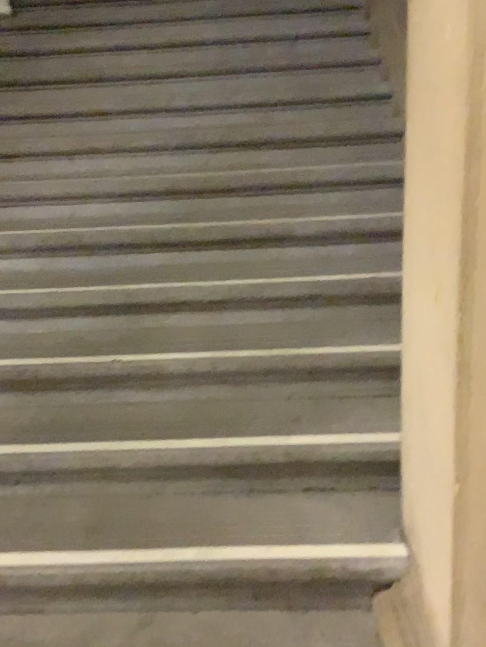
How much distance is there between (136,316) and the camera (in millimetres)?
2746

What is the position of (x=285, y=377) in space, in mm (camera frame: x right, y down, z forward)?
(133, 168, 2518)

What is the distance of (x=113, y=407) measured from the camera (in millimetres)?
2434

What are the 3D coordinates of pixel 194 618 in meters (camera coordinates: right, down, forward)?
(-0.12, 0.72, 1.97)

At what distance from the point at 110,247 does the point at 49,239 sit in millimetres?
250

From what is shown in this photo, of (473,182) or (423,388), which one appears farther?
(423,388)

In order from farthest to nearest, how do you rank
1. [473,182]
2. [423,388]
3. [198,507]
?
[198,507] → [423,388] → [473,182]

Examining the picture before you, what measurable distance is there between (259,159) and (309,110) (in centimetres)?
52

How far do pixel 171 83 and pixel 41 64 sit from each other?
2.56 feet

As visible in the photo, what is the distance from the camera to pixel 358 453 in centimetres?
222

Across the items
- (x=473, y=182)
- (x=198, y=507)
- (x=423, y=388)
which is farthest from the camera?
(x=198, y=507)

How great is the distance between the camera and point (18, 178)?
3398mm

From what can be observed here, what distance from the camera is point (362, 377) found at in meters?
2.51

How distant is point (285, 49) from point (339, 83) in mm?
456

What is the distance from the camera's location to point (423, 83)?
4.95 feet

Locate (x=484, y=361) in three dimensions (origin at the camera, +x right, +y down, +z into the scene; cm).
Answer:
(42, 7, 145)

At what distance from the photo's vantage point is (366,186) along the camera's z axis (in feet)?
10.9

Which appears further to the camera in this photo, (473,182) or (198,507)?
(198,507)

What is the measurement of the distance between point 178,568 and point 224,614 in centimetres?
16

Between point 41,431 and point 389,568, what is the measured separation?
3.49 ft

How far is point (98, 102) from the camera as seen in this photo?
12.8 ft

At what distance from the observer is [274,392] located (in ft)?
8.12

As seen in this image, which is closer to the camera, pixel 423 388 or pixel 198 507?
pixel 423 388
